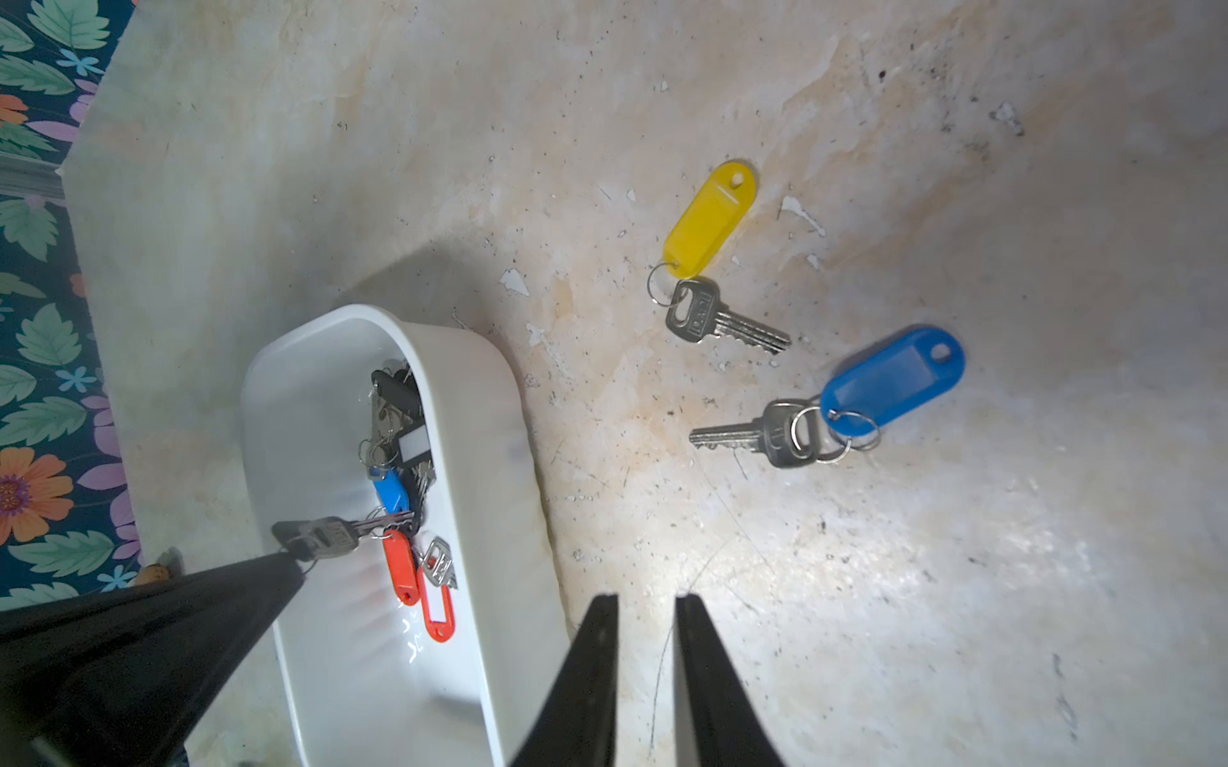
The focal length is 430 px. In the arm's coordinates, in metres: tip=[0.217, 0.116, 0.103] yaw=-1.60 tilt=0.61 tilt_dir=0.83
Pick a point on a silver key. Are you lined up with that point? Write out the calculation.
Silver key: pixel (761, 435)
Where the gripper would land if lowered vertically: (738, 489)
Error right in the image: about 0.008 m
Error up in the image: about 0.023 m
Image right, in the arm's axes = (cos(yaw), sin(yaw)) = (cos(-1.60), sin(-1.60)) = (-0.029, -1.000)
Image up, in the arm's axes = (-sin(yaw), cos(yaw)) = (1.000, -0.029)
Move = error right * image right + error up * image up = 0.008 * (-0.029, -1.000) + 0.023 * (1.000, -0.029) = (0.023, -0.009) m
Goal = tip + move = (0.217, 0.116) + (0.023, -0.009) = (0.240, 0.107) m
Distance to move = sqrt(0.023^2 + (-0.009)^2) = 0.025 m
Lined up (within 0.02 m)? 0.025 >= 0.02, so no
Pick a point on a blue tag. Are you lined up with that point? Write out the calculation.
Blue tag: pixel (889, 385)
Where the gripper would land if lowered vertically: (738, 489)
Error right in the image: about 0.051 m
Error up in the image: about 0.045 m
Image right, in the arm's axes = (cos(yaw), sin(yaw)) = (cos(-1.60), sin(-1.60)) = (-0.029, -1.000)
Image up, in the arm's axes = (-sin(yaw), cos(yaw)) = (1.000, -0.029)
Move = error right * image right + error up * image up = 0.051 * (-0.029, -1.000) + 0.045 * (1.000, -0.029) = (0.044, -0.052) m
Goal = tip + move = (0.217, 0.116) + (0.044, -0.052) = (0.261, 0.064) m
Distance to move = sqrt(0.044^2 + (-0.052)^2) = 0.068 m
Lined up (within 0.02 m)? 0.068 >= 0.02, so no
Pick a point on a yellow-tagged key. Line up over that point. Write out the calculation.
Yellow-tagged key: pixel (723, 201)
Where the gripper would land if lowered vertically: (738, 489)
Error right in the image: about -0.009 m
Error up in the image: about 0.110 m
Image right, in the arm's axes = (cos(yaw), sin(yaw)) = (cos(-1.60), sin(-1.60)) = (-0.029, -1.000)
Image up, in the arm's axes = (-sin(yaw), cos(yaw)) = (1.000, -0.029)
Move = error right * image right + error up * image up = -0.009 * (-0.029, -1.000) + 0.110 * (1.000, -0.029) = (0.110, 0.006) m
Goal = tip + move = (0.217, 0.116) + (0.110, 0.006) = (0.327, 0.122) m
Distance to move = sqrt(0.110^2 + 0.006^2) = 0.110 m
Lined up already (within 0.02 m)? 0.110 >= 0.02, so no
